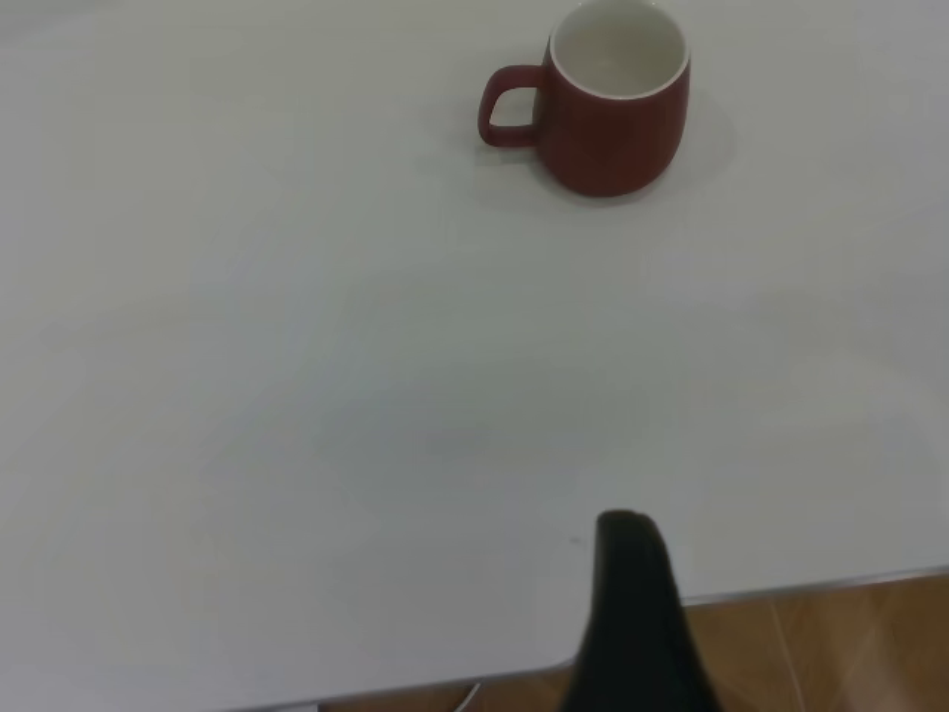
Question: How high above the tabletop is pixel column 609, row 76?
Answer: 2.1 inches

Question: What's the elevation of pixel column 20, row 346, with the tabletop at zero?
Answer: 0.0 inches

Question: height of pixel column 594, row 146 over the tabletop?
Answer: 1.8 inches

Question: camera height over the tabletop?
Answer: 17.4 inches

